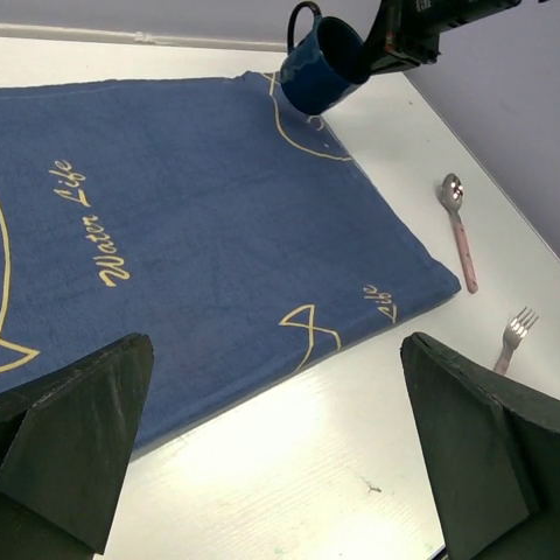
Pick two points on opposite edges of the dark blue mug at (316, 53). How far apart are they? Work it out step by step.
Real span: about 10.4 cm
Edge pixels: (280, 81), (351, 28)
Span in the image = sqrt((351 - 280)^2 + (81 - 28)^2) = 89 px
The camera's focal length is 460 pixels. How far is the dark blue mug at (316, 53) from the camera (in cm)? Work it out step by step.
Distance = focal length * real span / span in the image = 460 * 10.4 / 89 = 53.8 cm
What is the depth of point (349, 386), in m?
0.457
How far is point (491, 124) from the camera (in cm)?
83.8
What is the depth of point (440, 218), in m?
0.673
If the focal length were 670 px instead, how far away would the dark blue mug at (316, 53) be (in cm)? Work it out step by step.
Distance = focal length * real span / span in the image = 670 * 10.4 / 89 = 78.3 cm
